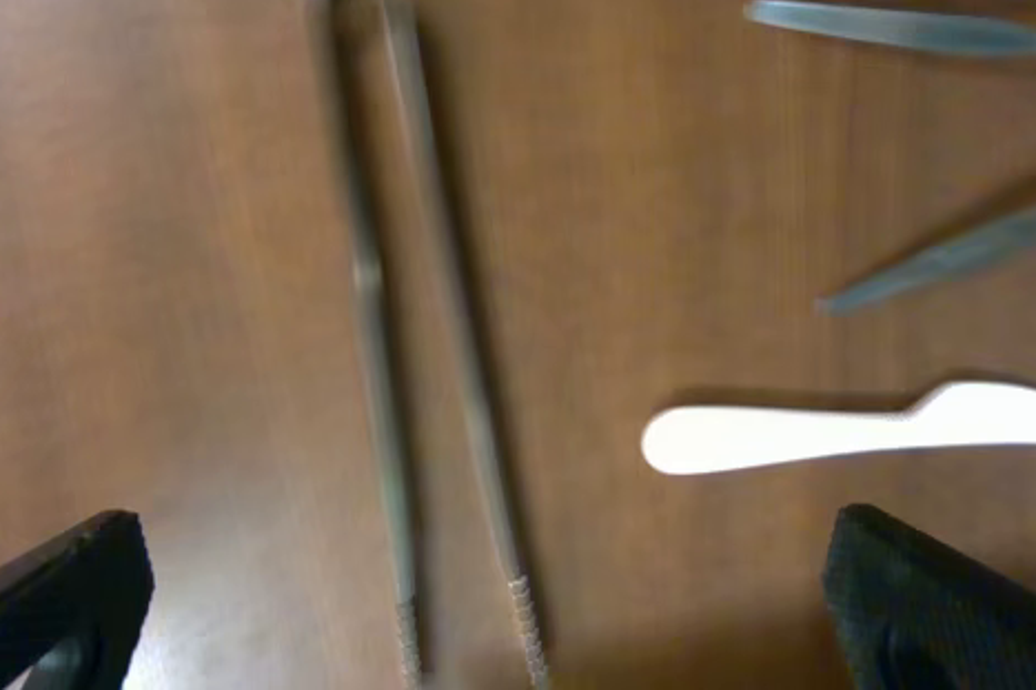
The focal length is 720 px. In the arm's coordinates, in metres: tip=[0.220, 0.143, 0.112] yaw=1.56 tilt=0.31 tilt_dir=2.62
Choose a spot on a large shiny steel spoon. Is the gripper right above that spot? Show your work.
Large shiny steel spoon: pixel (941, 34)
Where the gripper would land: (422, 331)
Offset right in the image ≈ 0.156 m
Offset up in the image ≈ 0.091 m
Image right, in the arm's axes = (cos(yaw), sin(yaw)) = (cos(1.56), sin(1.56)) = (0.011, 1.000)
Image up, in the arm's axes = (-sin(yaw), cos(yaw)) = (-1.000, 0.011)
Move = offset right * image right + offset up * image up = 0.156 * (0.011, 1.000) + 0.091 * (-1.000, 0.011) = (-0.089, 0.157) m
New position = tip + move = (0.220, 0.143) + (-0.089, 0.157) = (0.131, 0.300) m
Length of the move = sqrt((-0.089)^2 + 0.157^2) = 0.180 m
Lined up (within 0.02 m)? 0.180 >= 0.02, so no
